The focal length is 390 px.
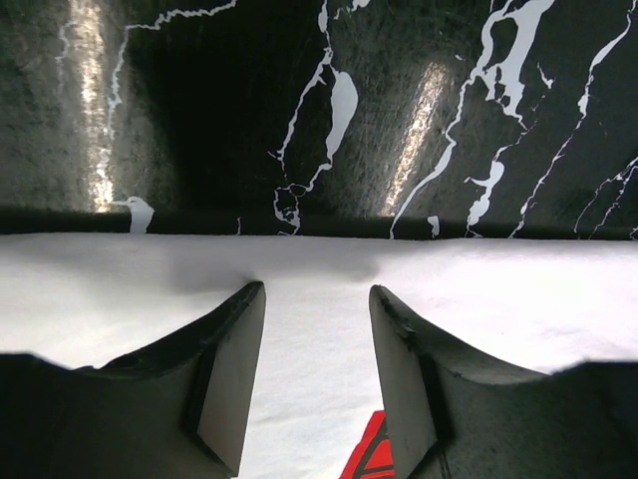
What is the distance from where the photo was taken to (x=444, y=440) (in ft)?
0.20

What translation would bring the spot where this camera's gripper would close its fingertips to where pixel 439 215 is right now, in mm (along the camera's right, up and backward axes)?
(49, 30, -5)

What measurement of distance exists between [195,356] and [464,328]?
16.3 centimetres

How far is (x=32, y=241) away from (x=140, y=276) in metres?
0.03

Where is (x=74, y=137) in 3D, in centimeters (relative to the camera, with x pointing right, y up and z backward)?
(-6.7, 2.9, -10.5)

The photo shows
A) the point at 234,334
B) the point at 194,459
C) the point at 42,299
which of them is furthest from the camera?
the point at 42,299

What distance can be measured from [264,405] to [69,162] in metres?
0.15

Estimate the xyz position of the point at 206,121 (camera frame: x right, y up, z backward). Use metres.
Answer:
(-0.033, 0.035, -0.111)

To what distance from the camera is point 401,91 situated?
120 millimetres

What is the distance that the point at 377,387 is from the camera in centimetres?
21.9

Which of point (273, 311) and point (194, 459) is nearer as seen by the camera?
point (194, 459)

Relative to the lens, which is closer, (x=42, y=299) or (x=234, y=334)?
(x=234, y=334)

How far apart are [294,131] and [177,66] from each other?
37 millimetres

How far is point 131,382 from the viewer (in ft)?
0.15

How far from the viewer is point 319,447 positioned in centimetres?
24.6

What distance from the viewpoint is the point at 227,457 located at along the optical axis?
9.6 centimetres

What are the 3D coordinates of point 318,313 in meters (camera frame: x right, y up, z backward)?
(-0.001, -0.031, -0.171)

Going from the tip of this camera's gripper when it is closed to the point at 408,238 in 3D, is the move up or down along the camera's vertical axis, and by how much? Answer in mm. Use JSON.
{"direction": "up", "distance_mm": 21}

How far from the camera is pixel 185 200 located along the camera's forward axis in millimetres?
124

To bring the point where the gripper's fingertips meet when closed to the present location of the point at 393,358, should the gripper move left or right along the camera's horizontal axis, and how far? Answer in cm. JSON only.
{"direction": "right", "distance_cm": 2.1}

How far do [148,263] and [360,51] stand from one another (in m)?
0.10

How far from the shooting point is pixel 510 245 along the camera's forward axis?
175 millimetres

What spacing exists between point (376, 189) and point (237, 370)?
0.253ft

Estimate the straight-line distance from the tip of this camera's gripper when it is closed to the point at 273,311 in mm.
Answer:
25

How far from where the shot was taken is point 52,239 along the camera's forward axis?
0.12m

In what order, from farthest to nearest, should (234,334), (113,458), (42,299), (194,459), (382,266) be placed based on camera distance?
(382,266), (42,299), (234,334), (194,459), (113,458)

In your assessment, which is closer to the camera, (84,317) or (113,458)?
(113,458)
